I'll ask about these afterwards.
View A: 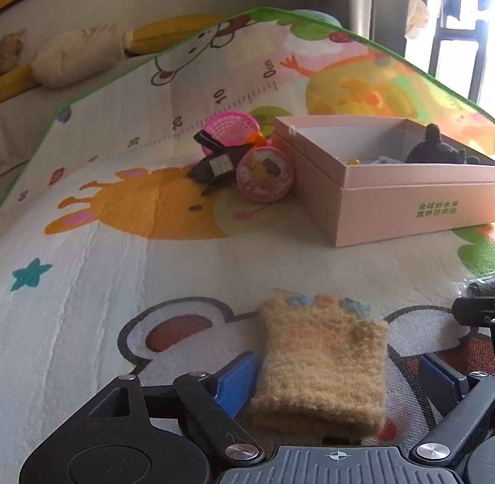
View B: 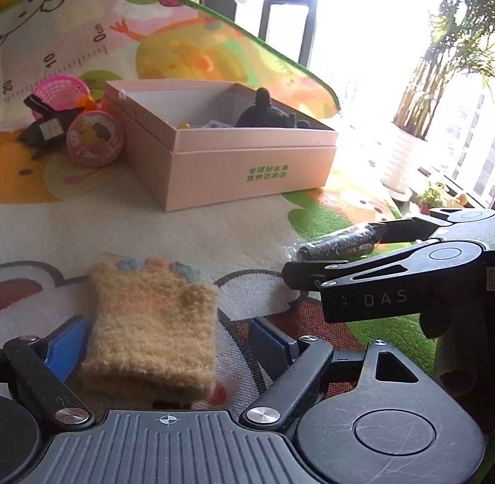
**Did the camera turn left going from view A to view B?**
no

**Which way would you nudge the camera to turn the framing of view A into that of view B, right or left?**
right

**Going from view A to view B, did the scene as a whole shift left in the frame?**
yes

